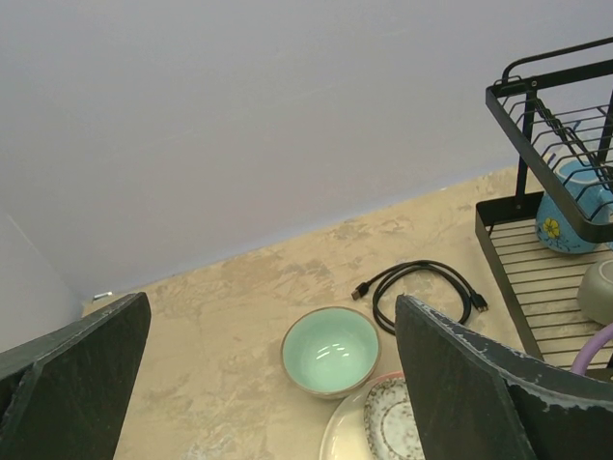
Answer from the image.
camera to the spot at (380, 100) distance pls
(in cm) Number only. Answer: 66.8
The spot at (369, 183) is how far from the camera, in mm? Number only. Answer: 749
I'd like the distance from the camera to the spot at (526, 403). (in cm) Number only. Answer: 6.7
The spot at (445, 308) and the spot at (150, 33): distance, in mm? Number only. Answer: 545
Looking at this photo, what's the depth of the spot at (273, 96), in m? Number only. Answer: 0.631
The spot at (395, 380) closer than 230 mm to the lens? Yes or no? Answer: No.
